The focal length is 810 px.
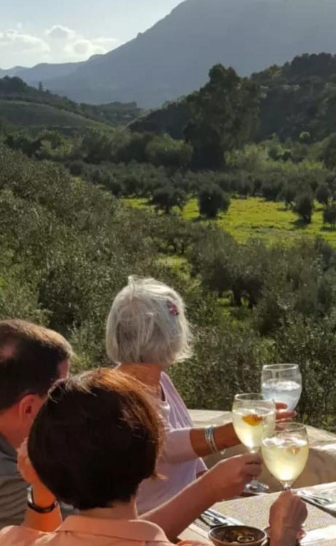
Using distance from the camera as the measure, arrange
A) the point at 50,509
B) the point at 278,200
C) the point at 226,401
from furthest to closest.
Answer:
the point at 278,200 → the point at 226,401 → the point at 50,509

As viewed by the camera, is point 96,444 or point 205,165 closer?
point 96,444

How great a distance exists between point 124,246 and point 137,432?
15682 mm

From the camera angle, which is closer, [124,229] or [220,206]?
[124,229]

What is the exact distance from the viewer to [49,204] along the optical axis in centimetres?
1998

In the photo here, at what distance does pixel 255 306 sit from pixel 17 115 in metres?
47.6

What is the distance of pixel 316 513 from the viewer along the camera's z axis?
210 cm

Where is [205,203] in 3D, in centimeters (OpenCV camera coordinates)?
(142, -261, 3054)

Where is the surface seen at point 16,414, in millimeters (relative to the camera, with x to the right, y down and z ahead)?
(-356, 333, 1889)

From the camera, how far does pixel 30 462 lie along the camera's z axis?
51.3 inches

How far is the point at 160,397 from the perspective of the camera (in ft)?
8.32

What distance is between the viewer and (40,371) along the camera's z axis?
6.31 ft

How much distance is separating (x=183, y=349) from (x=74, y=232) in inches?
520

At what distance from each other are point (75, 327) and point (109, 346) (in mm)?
7740

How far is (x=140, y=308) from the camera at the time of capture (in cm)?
244

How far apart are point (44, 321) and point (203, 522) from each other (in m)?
8.69

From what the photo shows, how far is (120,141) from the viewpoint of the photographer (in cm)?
5003

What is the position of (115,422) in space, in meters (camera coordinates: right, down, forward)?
(-0.08, 0.23, 1.24)

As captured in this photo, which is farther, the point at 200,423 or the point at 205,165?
the point at 205,165

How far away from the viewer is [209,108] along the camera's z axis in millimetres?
57656

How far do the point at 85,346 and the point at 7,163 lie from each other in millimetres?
15100

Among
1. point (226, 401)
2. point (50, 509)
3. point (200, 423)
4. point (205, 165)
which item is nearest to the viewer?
point (50, 509)

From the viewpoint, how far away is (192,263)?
17.9m
